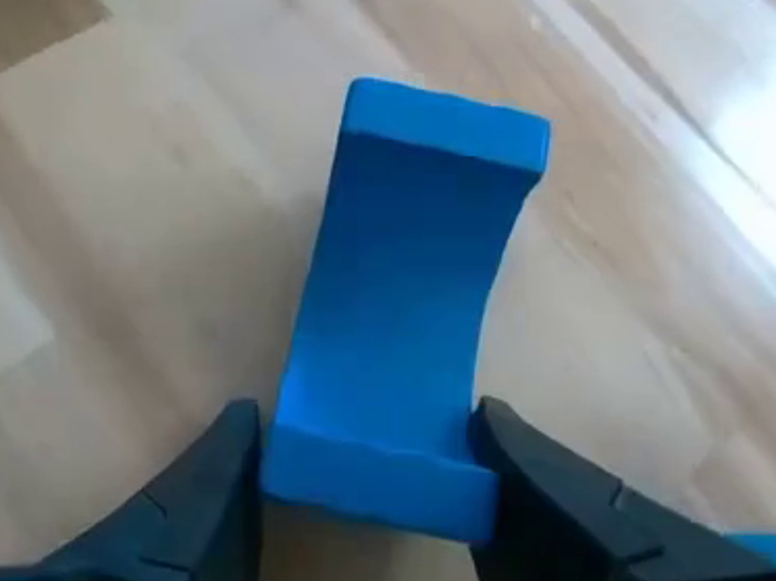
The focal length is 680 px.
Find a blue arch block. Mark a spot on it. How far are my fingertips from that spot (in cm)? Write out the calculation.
Where the fingertips would meet: at (370, 432), depth ≈ 10.9 cm
Blue arch block: at (442, 155), depth ≈ 10.1 cm
Forward = object depth − fingertip depth = 10.1 − 10.9 = -0.8 cm
Right of the fingertips ≈ 1.0 cm
Down from the fingertips ≈ -4.2 cm
Straight-line distance = √(forward² + right² + down²) = √((-0.8)² + 1.0² + (-4.2)²) = 4.4 cm
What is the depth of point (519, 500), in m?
0.079
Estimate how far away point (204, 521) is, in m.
0.068
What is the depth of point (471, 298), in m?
0.109
